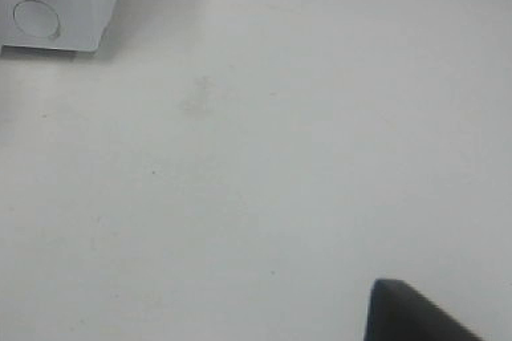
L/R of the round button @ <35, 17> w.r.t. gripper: Left
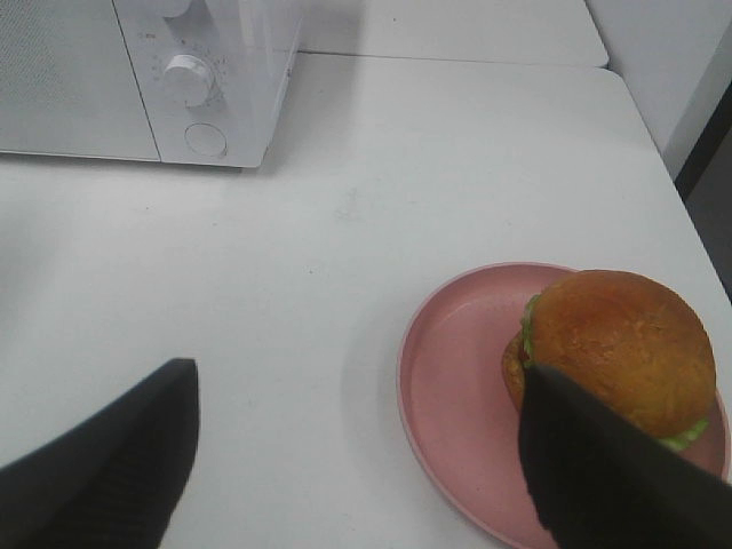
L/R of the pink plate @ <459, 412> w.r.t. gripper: Right
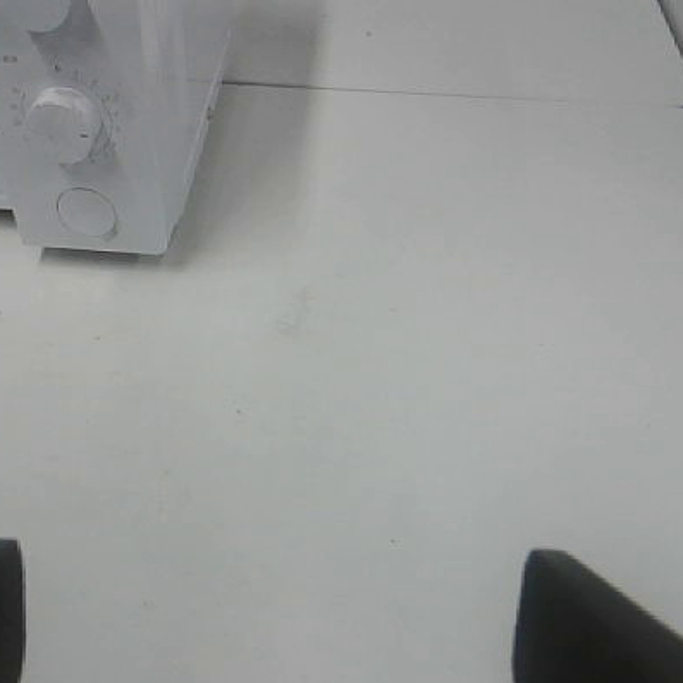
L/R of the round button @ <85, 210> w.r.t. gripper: Left
